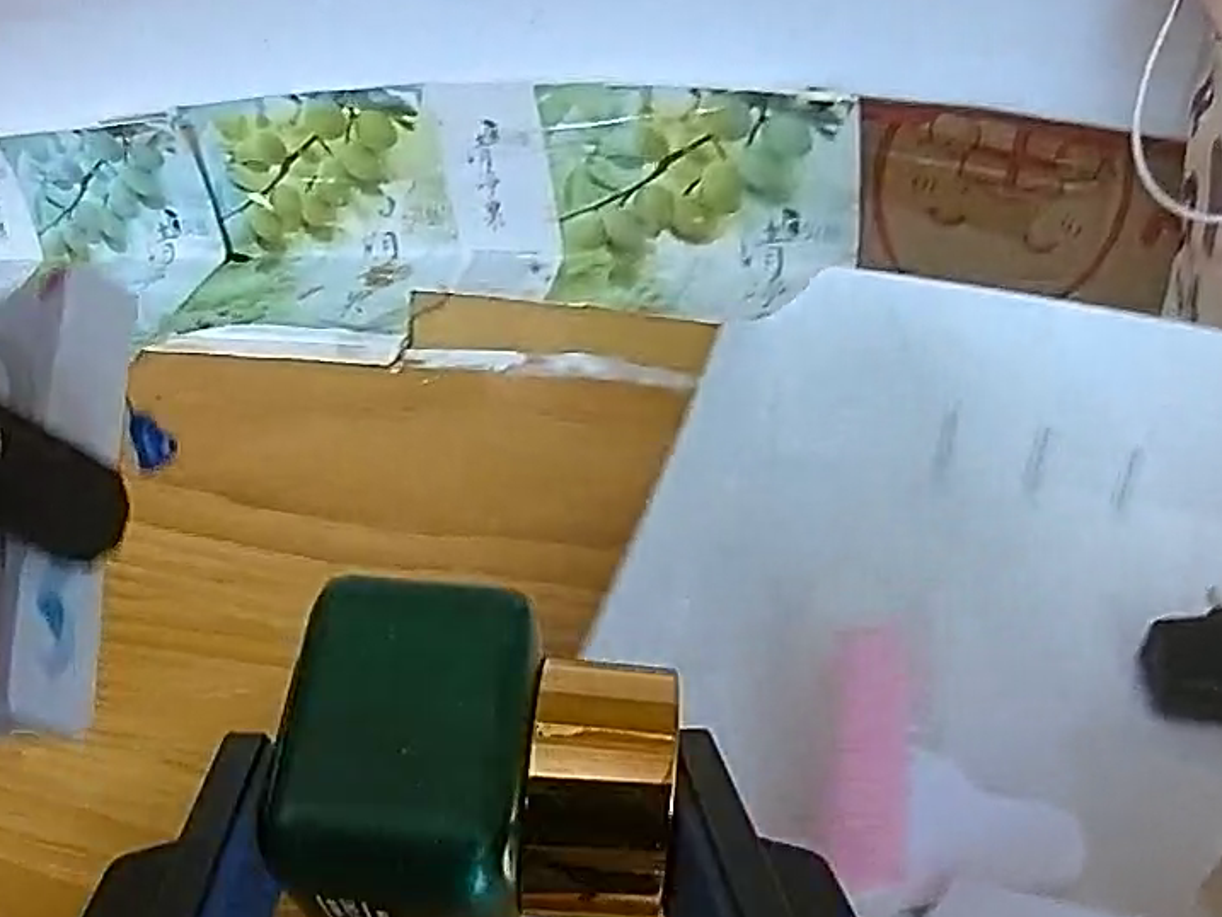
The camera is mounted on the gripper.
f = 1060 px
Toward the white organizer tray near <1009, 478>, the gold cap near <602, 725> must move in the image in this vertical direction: up.
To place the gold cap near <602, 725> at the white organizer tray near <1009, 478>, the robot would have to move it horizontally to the right in the image.
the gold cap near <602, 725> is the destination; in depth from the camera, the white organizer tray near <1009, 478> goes closer
